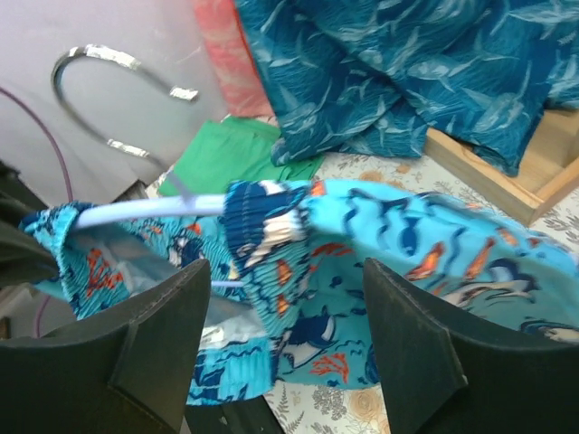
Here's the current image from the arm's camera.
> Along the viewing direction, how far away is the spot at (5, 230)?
approximately 21.9 cm
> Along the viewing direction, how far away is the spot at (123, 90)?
approximately 66.4 cm
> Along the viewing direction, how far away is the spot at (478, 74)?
approximately 50.3 cm
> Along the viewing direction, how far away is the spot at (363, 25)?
approximately 40.6 cm
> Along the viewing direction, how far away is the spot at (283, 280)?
approximately 18.0 cm
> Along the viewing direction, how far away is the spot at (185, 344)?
approximately 11.2 cm
